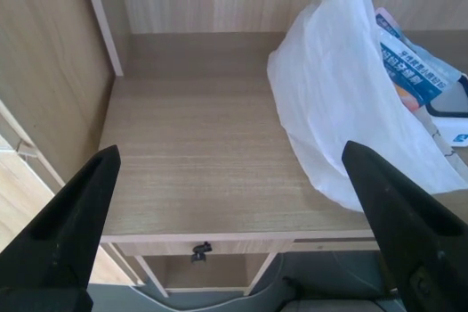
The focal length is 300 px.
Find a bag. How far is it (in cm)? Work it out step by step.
Location: (336, 106)
Opposite edges: (294, 153), (396, 93)
Apparent size = √((396 − 294)² + (153 − 93)²) = 118 px
Real size ≈ 15.8 cm
Distance from the camera = focal length × real size / apparent size = 300 × 15.8 / 118 = 40.2 cm
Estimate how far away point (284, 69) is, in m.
0.47
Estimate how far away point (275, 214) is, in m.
0.40
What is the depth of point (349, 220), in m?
0.40
